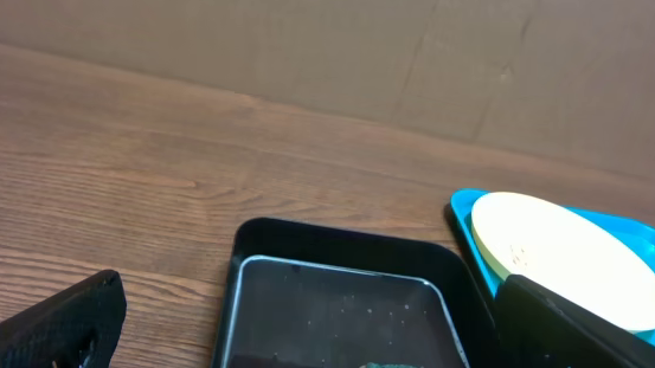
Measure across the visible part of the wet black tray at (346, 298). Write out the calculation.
Actual span: about 19.1 cm
Opposite edges: (225, 293), (479, 293)
Span in pixels = 479 - 225 = 254 px
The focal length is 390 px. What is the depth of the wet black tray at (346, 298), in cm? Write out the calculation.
Depth = focal length * actual span / span in pixels = 390 * 19.1 / 254 = 29.3 cm
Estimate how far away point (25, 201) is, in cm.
31.9
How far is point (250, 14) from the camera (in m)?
0.55
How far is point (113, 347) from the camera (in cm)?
9.0
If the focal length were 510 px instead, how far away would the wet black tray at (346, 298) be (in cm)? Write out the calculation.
Depth = focal length * actual span / span in pixels = 510 * 19.1 / 254 = 38.4 cm
